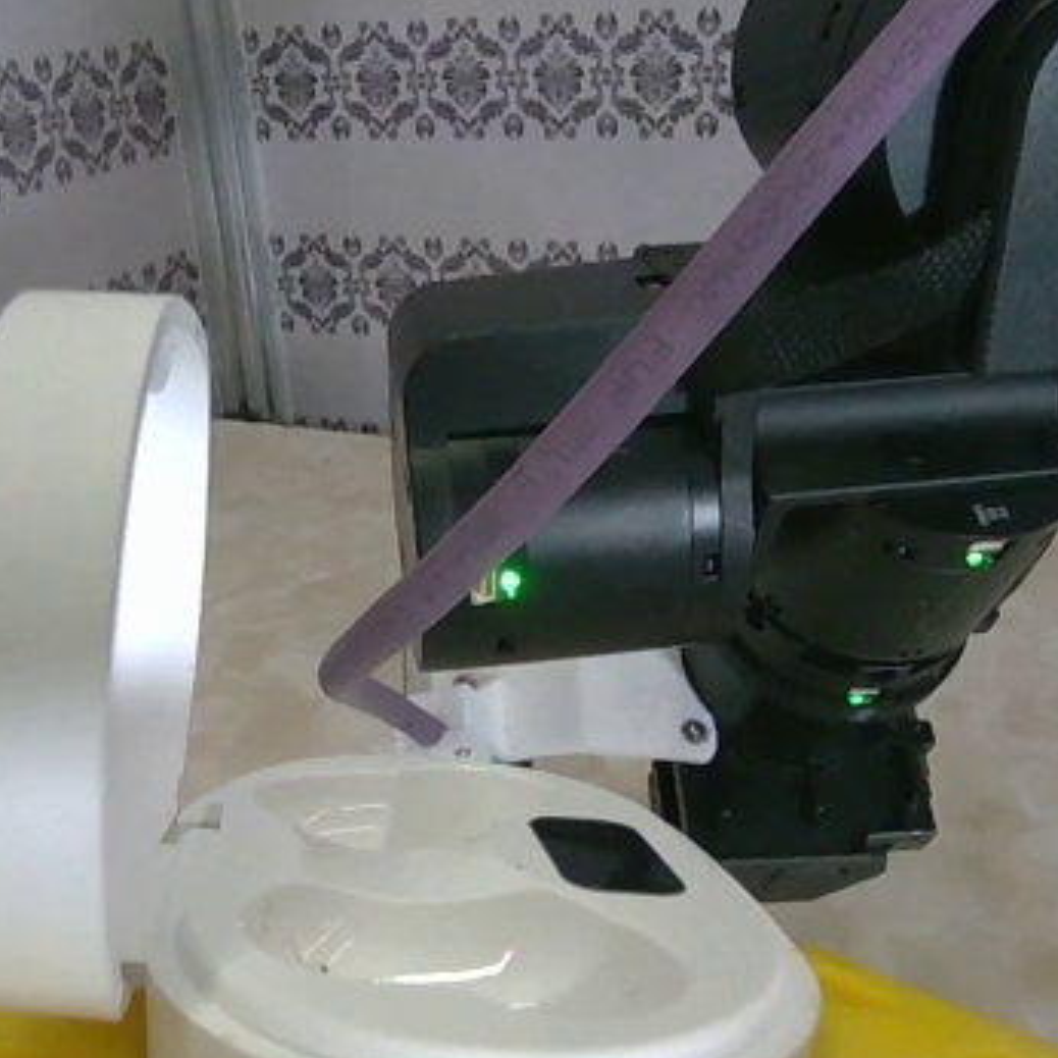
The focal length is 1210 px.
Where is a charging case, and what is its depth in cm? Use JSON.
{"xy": [481, 1035], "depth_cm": 5.7}
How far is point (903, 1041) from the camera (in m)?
0.069
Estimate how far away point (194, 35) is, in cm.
76.9
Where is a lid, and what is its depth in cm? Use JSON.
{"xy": [65, 573], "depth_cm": 5.6}
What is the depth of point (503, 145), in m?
0.744
